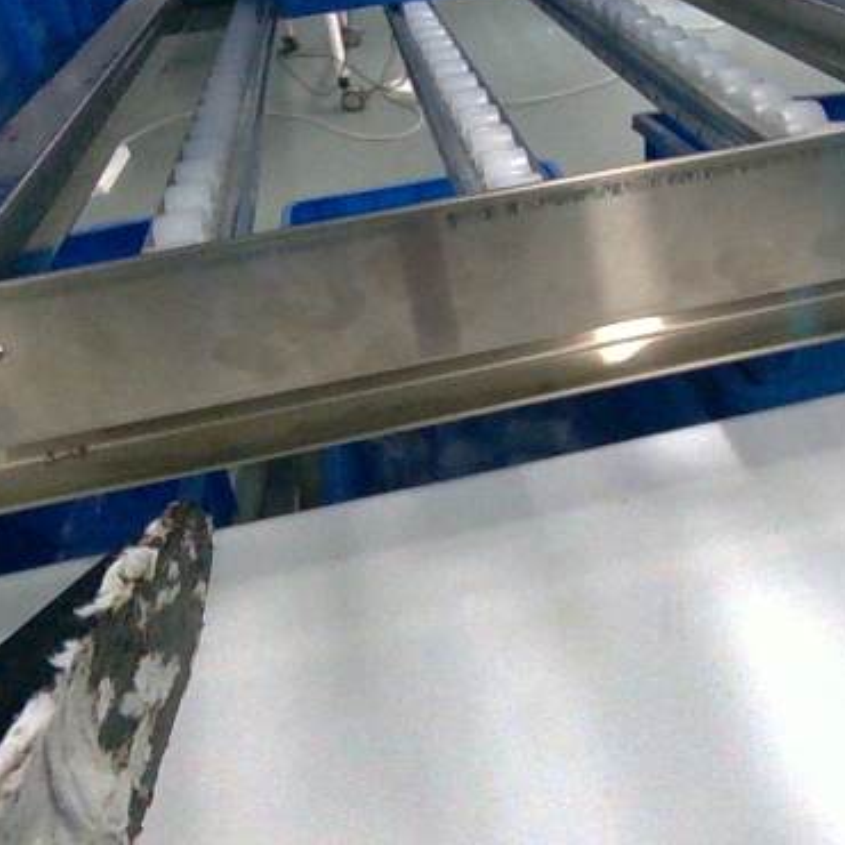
> Ignoring left-right and up-down, how far ahead of the fingers along the tool axis is the steel rail?
23.4 cm
> Give the horizontal offset in the image from the fingertips to the steel rail.
0.6 cm left
